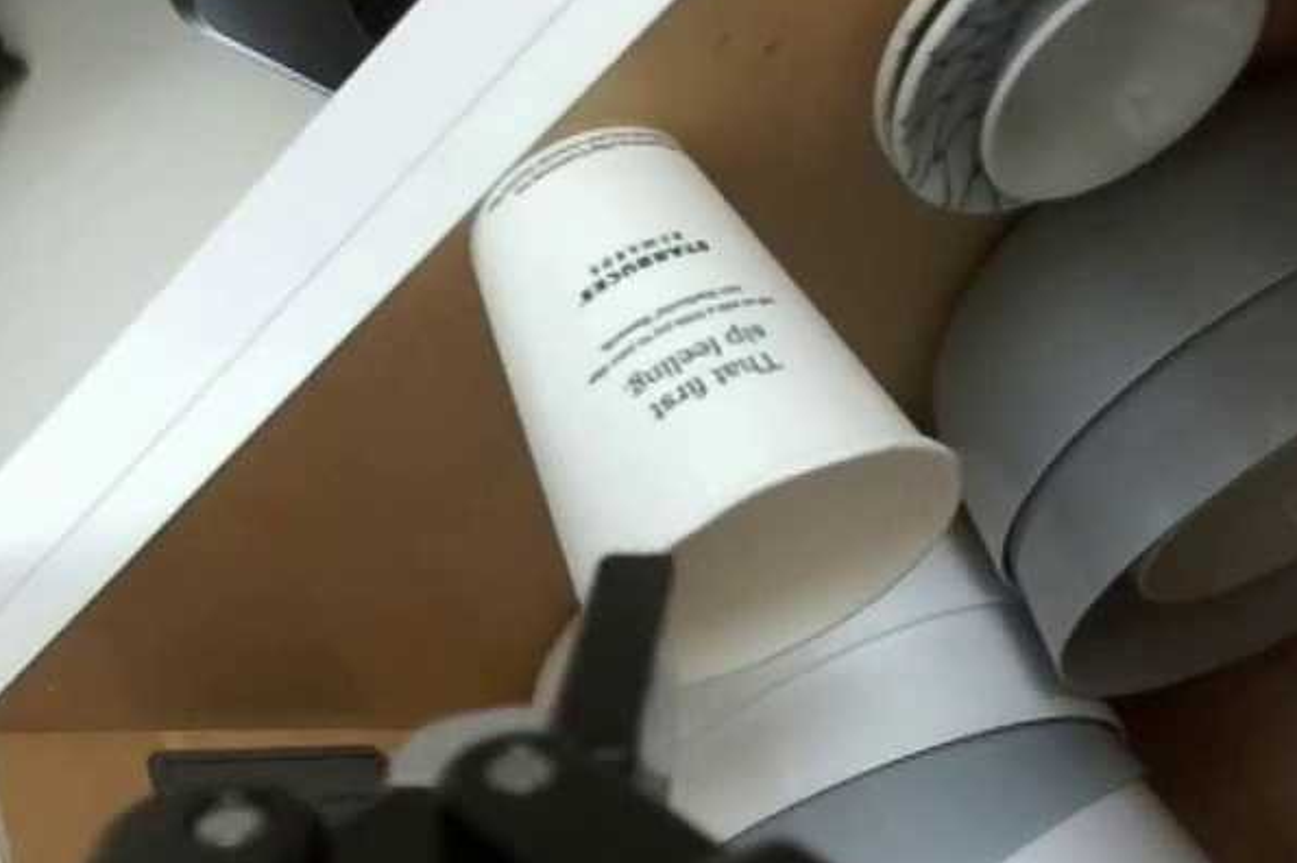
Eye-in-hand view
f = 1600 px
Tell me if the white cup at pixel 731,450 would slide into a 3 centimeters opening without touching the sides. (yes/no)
No.

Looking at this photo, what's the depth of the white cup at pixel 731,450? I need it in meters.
From where the picture was taken, the white cup at pixel 731,450 is about 0.274 meters away.

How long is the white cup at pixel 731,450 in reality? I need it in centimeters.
Measured along its longest side, the white cup at pixel 731,450 is about 11.2 centimeters.

